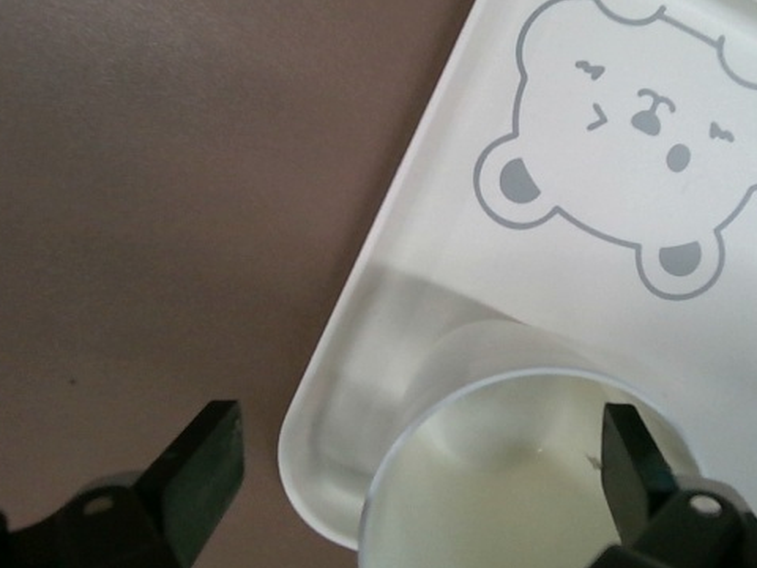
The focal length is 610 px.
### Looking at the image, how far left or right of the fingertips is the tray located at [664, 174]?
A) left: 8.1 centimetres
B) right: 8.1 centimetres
B) right: 8.1 centimetres

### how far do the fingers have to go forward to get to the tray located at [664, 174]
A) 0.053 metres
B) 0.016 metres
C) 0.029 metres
A) 0.053 metres

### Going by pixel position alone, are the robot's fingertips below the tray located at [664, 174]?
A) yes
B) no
A) yes

